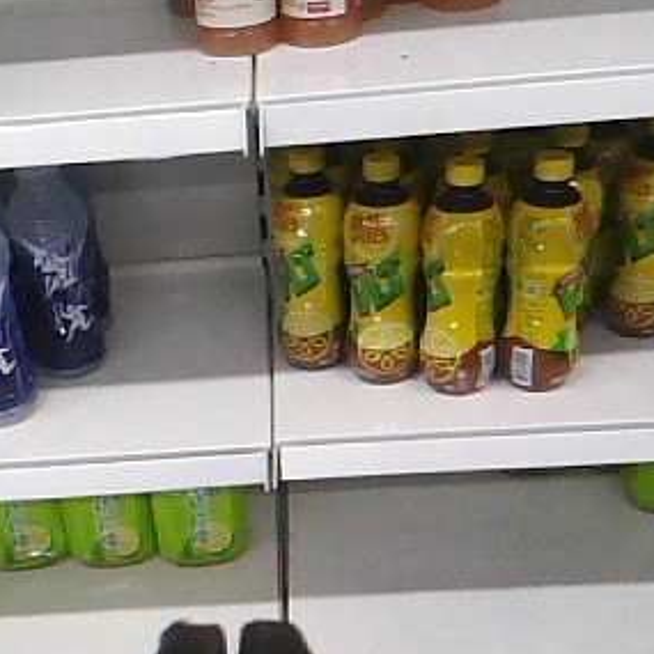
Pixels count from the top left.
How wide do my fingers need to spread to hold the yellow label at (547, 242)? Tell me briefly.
57 millimeters or so.
